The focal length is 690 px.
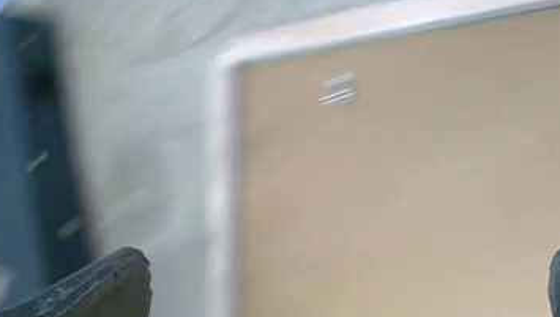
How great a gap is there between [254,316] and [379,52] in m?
0.178

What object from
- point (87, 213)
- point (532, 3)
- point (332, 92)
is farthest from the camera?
point (87, 213)

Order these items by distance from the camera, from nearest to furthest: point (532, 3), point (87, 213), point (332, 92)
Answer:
point (532, 3)
point (332, 92)
point (87, 213)

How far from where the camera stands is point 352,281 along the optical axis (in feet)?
1.200

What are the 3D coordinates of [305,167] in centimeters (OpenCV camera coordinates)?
(1.6, 0.6, 39.7)

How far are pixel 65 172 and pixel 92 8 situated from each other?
0.449 ft

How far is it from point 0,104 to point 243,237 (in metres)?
0.285

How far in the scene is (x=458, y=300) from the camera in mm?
318

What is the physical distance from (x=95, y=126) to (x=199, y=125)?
0.455ft

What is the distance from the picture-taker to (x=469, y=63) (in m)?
0.322

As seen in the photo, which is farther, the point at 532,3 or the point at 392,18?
the point at 392,18

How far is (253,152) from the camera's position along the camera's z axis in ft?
1.418

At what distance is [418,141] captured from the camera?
34.0cm

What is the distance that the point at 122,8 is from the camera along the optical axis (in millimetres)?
555

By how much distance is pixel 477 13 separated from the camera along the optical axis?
0.320 meters

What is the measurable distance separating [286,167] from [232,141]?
53mm

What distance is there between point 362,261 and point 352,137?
67mm

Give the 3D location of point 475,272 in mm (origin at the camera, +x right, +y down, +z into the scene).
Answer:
(92, 53, 312)

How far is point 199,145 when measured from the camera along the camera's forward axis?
0.473 metres

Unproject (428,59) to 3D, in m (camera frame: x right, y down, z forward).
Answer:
(0.075, -0.050, 0.340)

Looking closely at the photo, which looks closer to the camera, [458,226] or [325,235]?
[458,226]

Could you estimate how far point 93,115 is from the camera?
0.579m
